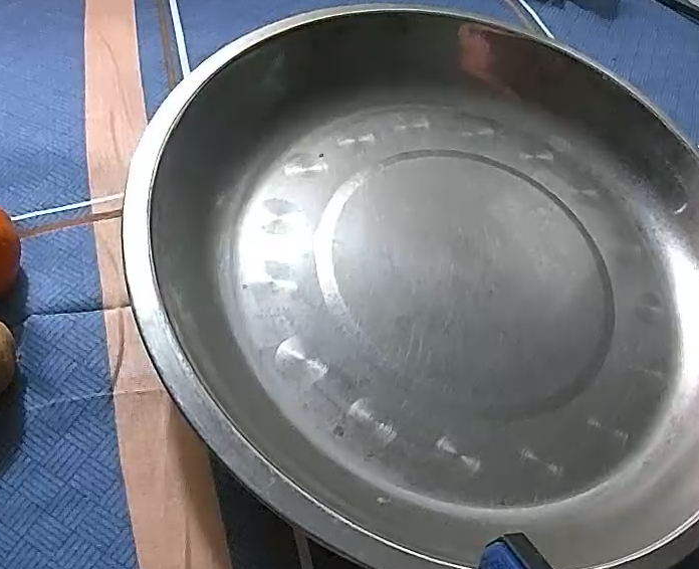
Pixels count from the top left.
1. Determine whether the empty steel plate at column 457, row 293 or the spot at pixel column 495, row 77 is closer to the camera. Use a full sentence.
In this photo, of the empty steel plate at column 457, row 293 and the spot at pixel column 495, row 77, the one closer to the camera is the empty steel plate at column 457, row 293.
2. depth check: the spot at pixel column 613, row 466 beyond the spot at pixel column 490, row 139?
no
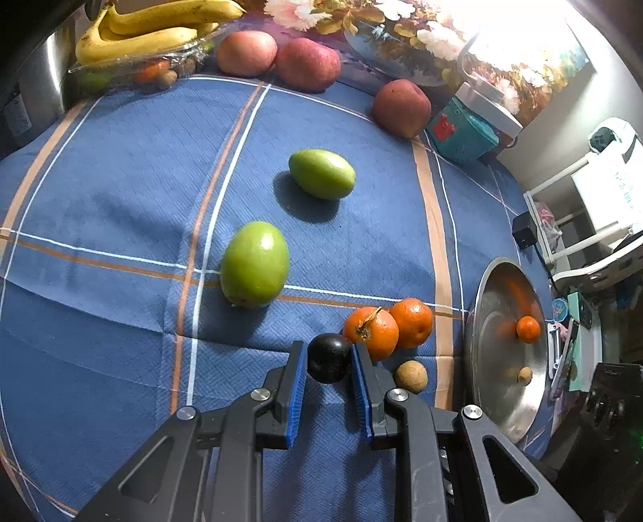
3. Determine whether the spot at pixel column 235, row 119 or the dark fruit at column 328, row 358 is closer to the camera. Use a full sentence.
In this photo, of the spot at pixel column 235, row 119 and the dark fruit at column 328, row 358, the one closer to the camera is the dark fruit at column 328, row 358.
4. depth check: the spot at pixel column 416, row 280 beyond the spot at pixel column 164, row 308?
yes
